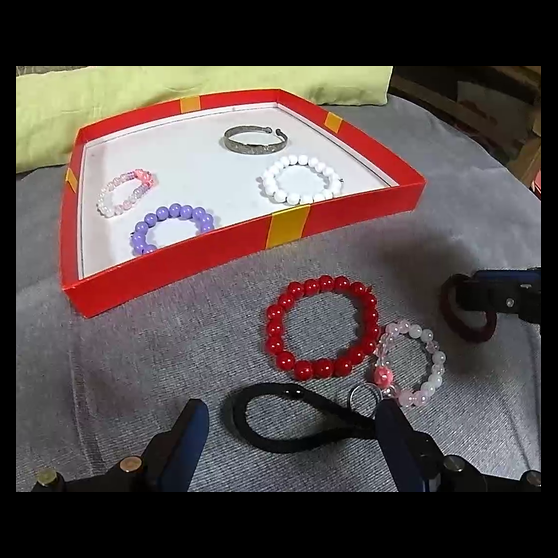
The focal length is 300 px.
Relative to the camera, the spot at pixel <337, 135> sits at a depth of 29.6 cm.
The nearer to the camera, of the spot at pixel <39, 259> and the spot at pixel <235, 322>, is the spot at pixel <235, 322>.
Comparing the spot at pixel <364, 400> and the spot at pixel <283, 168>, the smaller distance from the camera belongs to the spot at pixel <364, 400>.
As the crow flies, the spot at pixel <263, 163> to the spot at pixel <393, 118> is 33.2 cm.
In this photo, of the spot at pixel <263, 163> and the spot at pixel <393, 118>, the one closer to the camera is the spot at pixel <263, 163>.
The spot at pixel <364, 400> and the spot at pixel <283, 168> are 19.1 cm apart.
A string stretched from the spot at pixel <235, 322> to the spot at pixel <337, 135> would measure 24.2 cm.
